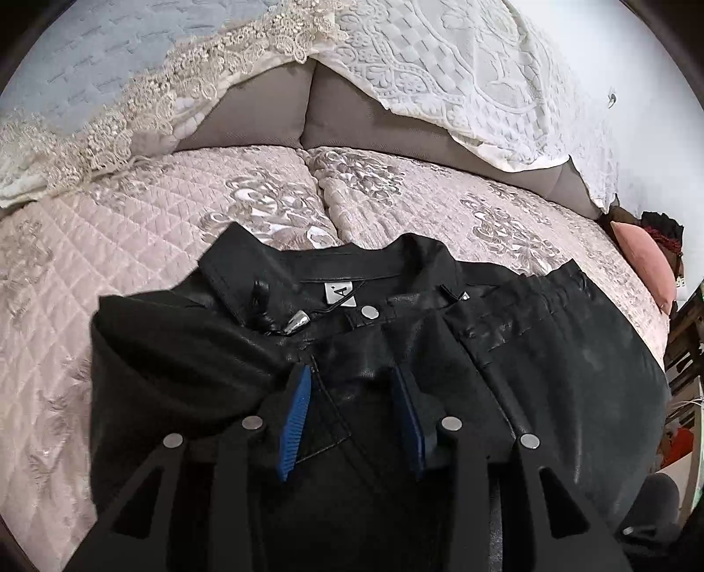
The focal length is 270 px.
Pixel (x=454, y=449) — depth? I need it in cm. About 6.3 cm
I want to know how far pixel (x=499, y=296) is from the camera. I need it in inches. About 6.6 in
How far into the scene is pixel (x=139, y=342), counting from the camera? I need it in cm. About 9.8 cm
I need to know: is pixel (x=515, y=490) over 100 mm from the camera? No
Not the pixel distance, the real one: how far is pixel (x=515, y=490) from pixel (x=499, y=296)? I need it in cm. About 14.5 cm
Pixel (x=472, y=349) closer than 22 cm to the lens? Yes
